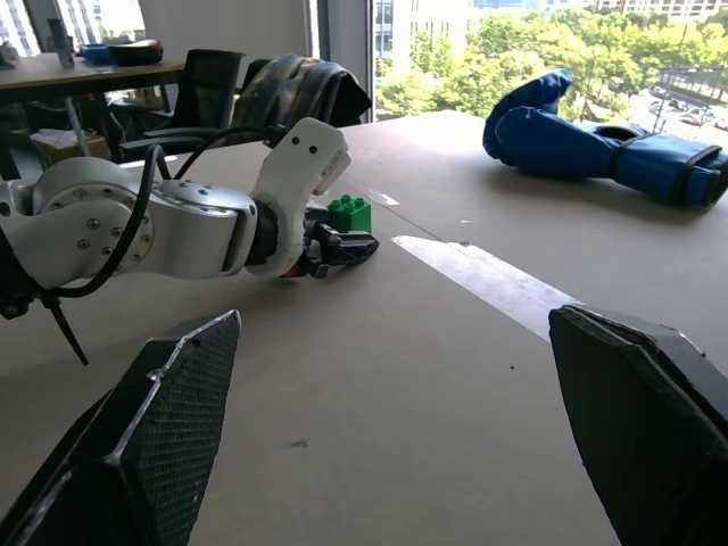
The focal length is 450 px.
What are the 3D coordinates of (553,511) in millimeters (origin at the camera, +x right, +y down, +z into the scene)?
(86, 105, 196)

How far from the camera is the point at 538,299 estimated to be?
1.085ft

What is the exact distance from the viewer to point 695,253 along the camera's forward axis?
0.38m

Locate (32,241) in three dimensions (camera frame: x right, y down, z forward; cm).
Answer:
(-16.5, -1.6, 22.7)

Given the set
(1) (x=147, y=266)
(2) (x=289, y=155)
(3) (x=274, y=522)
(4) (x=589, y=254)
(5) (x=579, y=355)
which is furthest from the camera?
(4) (x=589, y=254)

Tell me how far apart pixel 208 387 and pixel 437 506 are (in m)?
0.16

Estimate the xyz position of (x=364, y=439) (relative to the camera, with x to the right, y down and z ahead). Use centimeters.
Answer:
(0.4, 8.7, 23.3)

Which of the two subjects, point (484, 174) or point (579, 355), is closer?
point (579, 355)

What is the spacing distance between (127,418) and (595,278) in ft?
1.19

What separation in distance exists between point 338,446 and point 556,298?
19.9cm

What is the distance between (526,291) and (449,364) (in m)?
0.10

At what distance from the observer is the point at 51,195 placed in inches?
8.99

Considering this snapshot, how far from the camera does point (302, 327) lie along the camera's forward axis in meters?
0.31

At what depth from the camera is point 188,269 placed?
270 millimetres

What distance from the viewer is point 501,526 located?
0.629 ft

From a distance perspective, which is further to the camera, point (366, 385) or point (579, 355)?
point (366, 385)

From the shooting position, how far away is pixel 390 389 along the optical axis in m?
0.26

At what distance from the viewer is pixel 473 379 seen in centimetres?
26.7

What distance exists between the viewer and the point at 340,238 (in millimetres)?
358

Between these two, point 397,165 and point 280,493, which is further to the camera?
point 397,165

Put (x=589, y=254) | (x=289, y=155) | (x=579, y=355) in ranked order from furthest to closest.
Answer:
(x=589, y=254) > (x=289, y=155) > (x=579, y=355)

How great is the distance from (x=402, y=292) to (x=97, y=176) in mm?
213

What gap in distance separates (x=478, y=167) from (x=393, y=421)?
427mm
